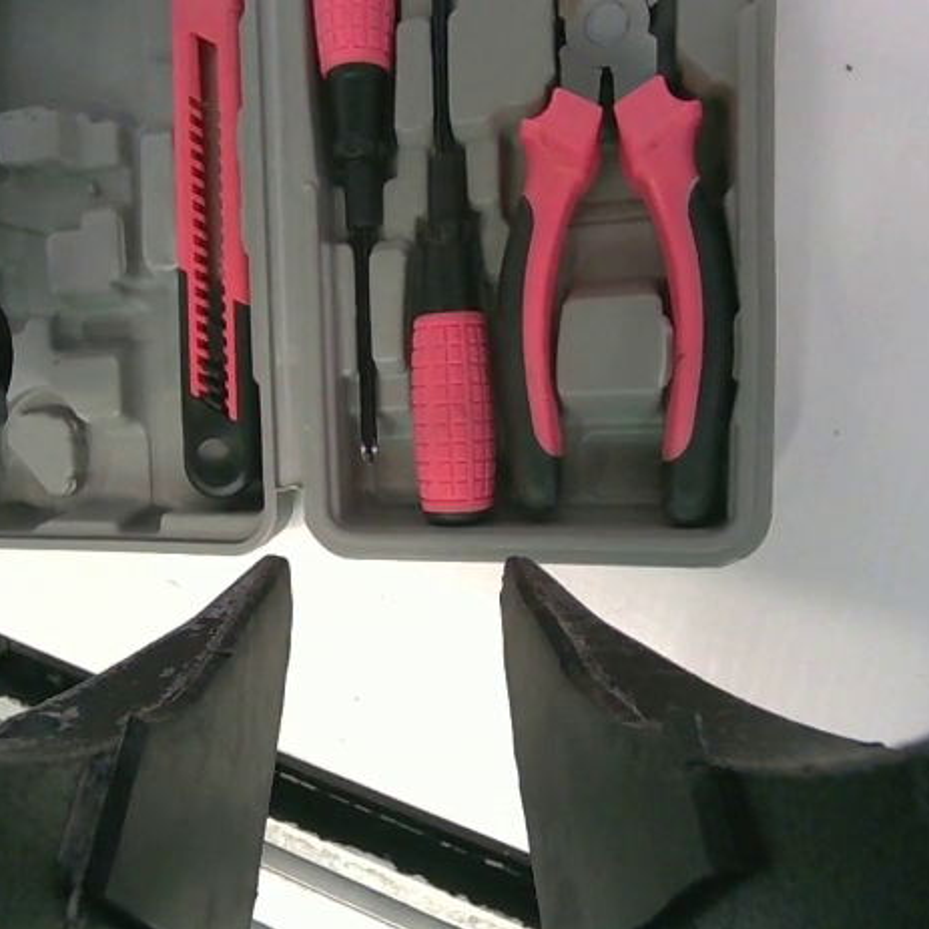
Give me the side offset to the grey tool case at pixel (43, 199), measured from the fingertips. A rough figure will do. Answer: left 0.12m
